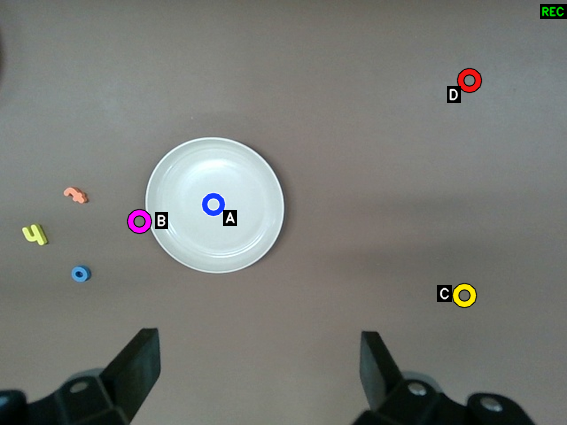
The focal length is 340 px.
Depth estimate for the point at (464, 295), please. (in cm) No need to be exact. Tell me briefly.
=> The range from the camera to the point at (464, 295) is 55 centimeters.
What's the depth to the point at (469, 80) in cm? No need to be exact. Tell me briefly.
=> In this image, the depth of the point at (469, 80) is roughly 48 centimeters.
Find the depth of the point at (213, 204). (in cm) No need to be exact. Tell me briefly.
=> The point at (213, 204) has a depth from the camera of 51 centimeters.
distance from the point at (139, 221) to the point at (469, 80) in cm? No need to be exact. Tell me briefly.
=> Straight-line distance, the point at (139, 221) to the point at (469, 80): 52 centimeters.
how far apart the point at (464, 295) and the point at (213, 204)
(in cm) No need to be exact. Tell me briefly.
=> The distance separating the point at (464, 295) and the point at (213, 204) is roughly 42 centimeters.
